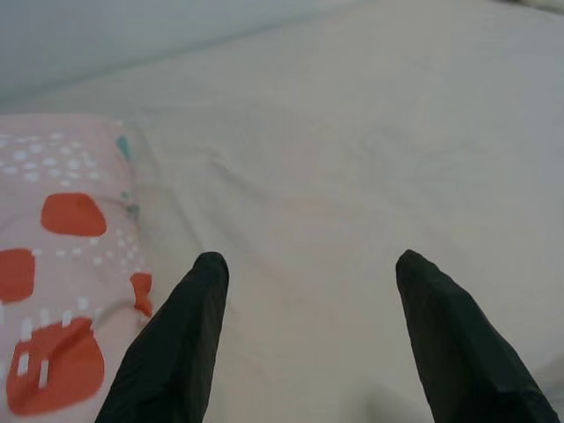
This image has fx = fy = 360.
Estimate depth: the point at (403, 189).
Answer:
49.3 centimeters
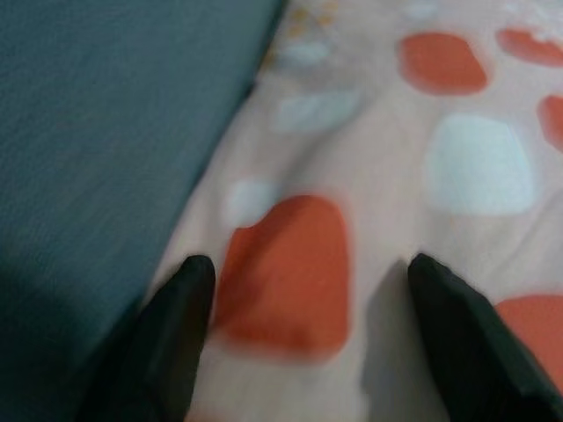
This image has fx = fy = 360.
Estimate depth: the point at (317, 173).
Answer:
12.7 centimeters
